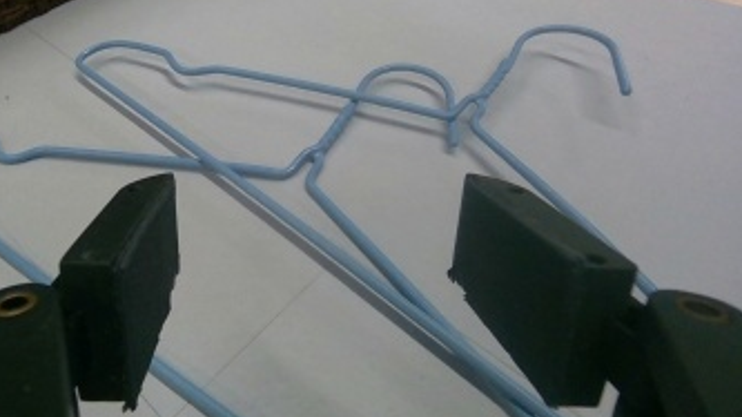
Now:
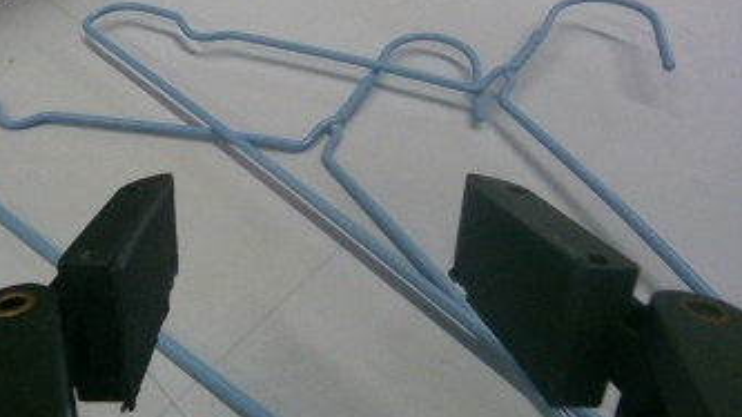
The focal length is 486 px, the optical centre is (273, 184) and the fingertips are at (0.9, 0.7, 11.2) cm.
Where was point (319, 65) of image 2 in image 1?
[301, 97]
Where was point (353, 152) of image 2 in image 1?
[334, 179]
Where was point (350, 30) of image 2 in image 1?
[331, 62]
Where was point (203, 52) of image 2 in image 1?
[191, 86]
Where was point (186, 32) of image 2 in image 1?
[174, 67]
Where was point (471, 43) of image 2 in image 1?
[444, 72]
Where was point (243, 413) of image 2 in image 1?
out of view
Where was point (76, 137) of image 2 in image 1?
[70, 170]
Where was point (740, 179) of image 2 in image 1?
[696, 195]
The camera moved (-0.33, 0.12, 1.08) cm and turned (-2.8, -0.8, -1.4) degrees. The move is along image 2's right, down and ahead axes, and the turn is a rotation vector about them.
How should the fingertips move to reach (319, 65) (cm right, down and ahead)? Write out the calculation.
In image 1: (301, 97)
Lens distortion: small
Corrected for the turn = (301, 97) rotated by (2.8, 0.8, 1.4) degrees = (311, 73)
Parallax in x = 311 − 319 = -8 px, too small to triangulate
Estimated depth ≈ 25.4 cm
Right of the camera = (x − centre x) × depth / focal length = (319 − 273) × 25.4 / 486 = 2.4 cm
Down from the camera = (y − centre y) × depth / focal length = (65 − 184) × 25.4 / 486 = -6.2 cm
From the fingertips = (right, down, depth) − fingertips = (2.4, -6.2, 25.4) − (0.9, 0.7, 11.2) = (1.5, -6.9, 14.2) cm
Between the fingers? no
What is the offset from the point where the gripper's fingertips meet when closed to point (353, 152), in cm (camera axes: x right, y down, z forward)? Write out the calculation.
In image 1: (334, 179)
Lens distortion: small, but the point shifts too little to triangulate reliably
Estimated depth ≈ 21.5 cm
Right of the camera = (x − centre x) × depth / focal length = (353 − 273) × 21.5 / 486 = 3.5 cm
Down from the camera = (y − centre y) × depth / focal length = (152 − 184) × 21.5 / 486 = -1.4 cm
From the fingertips = (right, down, depth) − fingertips = (3.5, -1.4, 21.5) − (0.9, 0.7, 11.2) = (2.6, -2.1, 10.3) cm
Between the fingers? no
